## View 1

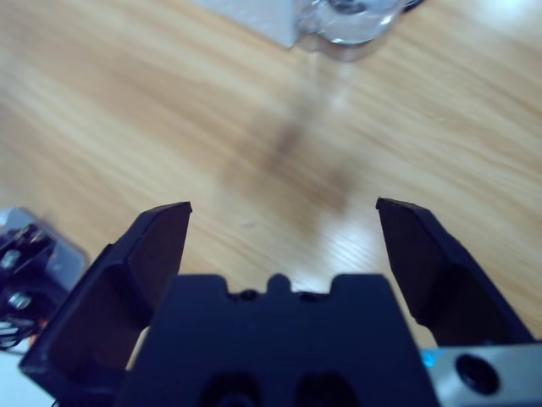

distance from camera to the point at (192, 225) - 24.4 cm.
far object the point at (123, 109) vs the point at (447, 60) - The point at (123, 109).
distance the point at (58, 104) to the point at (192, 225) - 19.3 cm.
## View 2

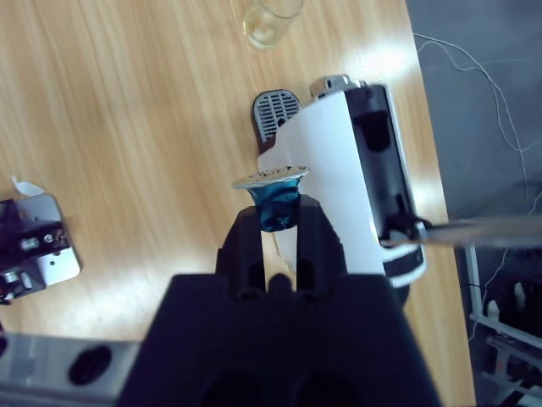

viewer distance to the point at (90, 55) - 32.7 cm.
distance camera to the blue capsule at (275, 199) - 11.2 cm.
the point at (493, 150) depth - 183.2 cm.
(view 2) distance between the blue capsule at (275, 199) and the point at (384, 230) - 16.4 cm.
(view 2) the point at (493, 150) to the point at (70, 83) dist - 241.6 cm.
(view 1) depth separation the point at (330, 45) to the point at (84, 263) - 4.2 cm.
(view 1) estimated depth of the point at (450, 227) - 21.2 cm.
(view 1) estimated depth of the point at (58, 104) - 25.7 cm.
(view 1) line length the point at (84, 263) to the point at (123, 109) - 16.2 cm.
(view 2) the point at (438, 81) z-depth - 160.5 cm.
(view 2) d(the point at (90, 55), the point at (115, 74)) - 3.7 cm.
